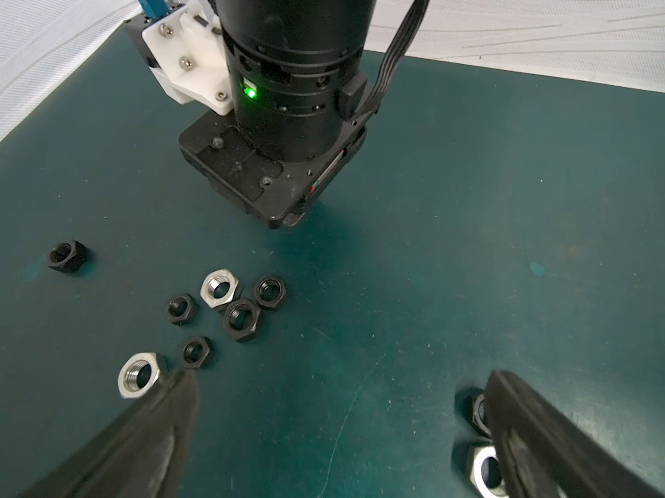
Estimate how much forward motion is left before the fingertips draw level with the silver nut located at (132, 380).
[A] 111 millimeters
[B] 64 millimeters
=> B
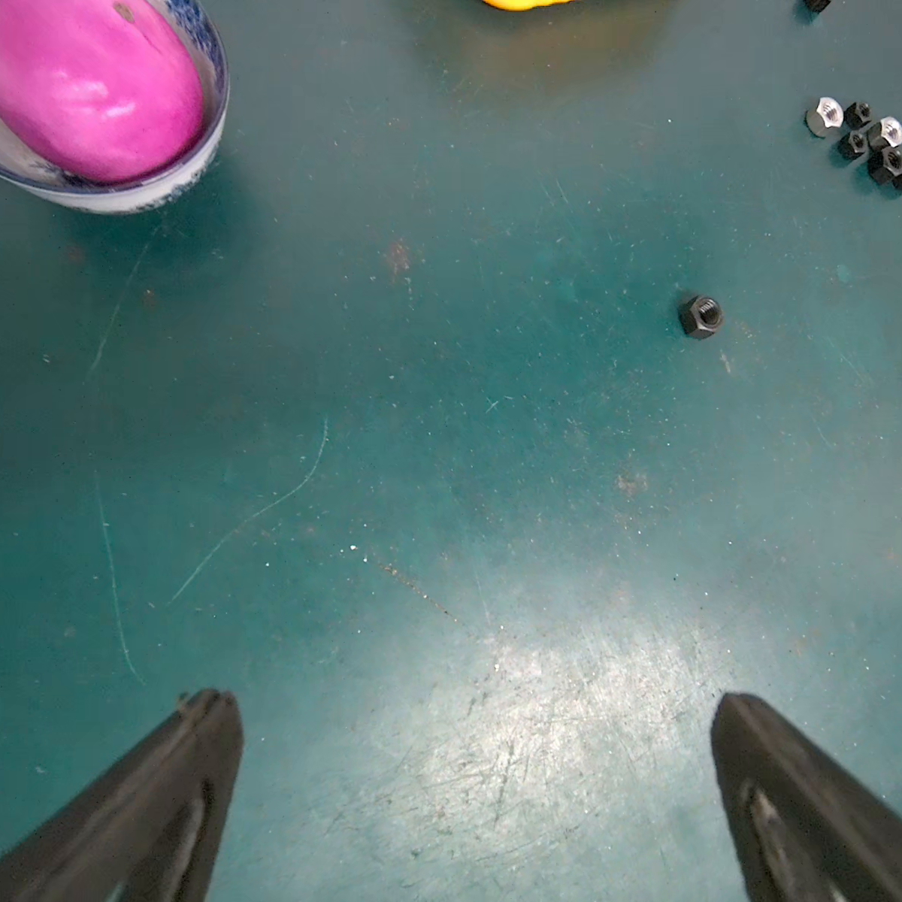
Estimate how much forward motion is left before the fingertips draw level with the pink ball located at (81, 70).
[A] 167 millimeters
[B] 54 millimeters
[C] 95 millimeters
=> A
